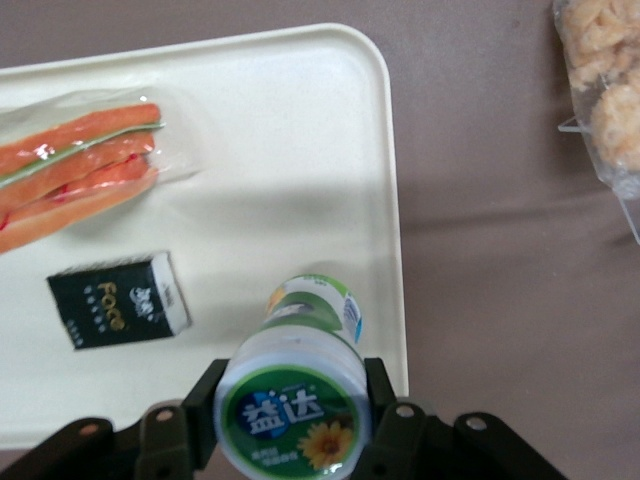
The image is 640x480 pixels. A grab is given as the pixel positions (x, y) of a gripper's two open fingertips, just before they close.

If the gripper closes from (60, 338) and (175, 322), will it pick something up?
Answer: No

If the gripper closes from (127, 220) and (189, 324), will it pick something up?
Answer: No

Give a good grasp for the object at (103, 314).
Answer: [[65, 249], [127, 349]]

